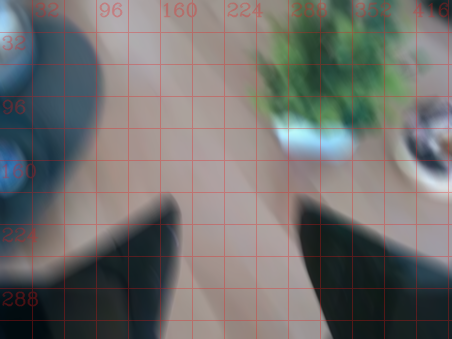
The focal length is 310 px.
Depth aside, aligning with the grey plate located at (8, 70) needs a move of 0.286 m to the left and 0.037 m up.
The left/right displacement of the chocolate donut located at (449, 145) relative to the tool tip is 0.193 m to the right.
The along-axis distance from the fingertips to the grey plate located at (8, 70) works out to 0.330 m.
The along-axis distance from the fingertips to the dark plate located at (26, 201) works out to 0.195 m.
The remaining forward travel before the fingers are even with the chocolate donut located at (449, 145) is 0.156 m.
